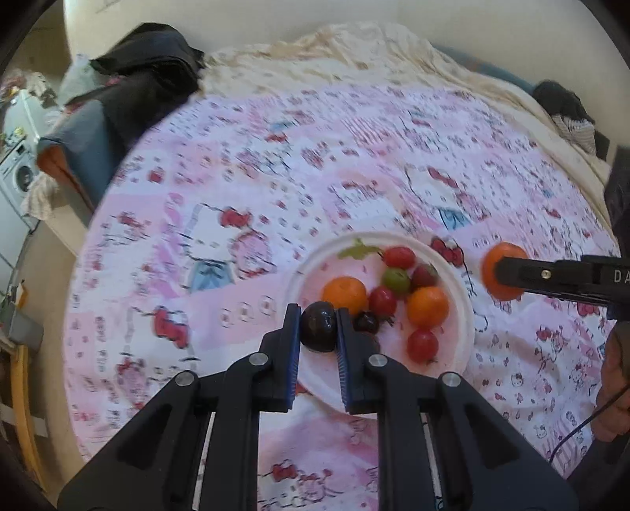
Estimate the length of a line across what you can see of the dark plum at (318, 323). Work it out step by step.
Physical size ≈ 2.4 cm
Edge pixels: (318, 301), (318, 352)
Apparent size = 352 − 301 = 51 px
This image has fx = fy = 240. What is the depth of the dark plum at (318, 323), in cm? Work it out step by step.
Depth = focal length × physical size ÷ apparent size = 240 × 2.4 ÷ 51 = 11.3 cm
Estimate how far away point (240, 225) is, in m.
0.283
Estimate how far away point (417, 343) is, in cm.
20.0
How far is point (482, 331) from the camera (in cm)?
20.7
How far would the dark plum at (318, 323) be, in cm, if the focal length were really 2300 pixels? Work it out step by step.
Depth = focal length × physical size ÷ apparent size = 2300 × 2.4 ÷ 51 = 108.2 cm
